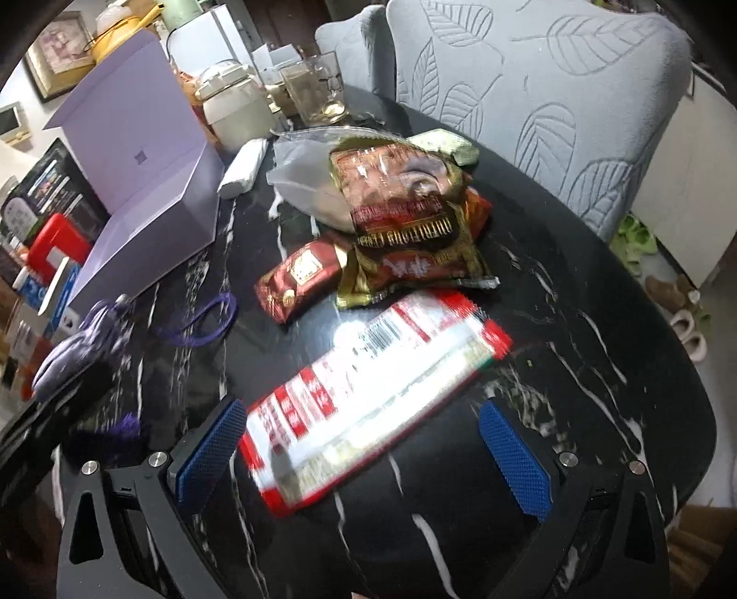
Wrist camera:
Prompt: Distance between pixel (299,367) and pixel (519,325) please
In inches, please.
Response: about 4.7 inches

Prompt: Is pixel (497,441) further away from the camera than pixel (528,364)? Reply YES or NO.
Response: NO

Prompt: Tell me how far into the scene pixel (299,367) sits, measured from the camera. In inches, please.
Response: about 5.9 inches

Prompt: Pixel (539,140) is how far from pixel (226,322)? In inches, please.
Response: about 12.7 inches

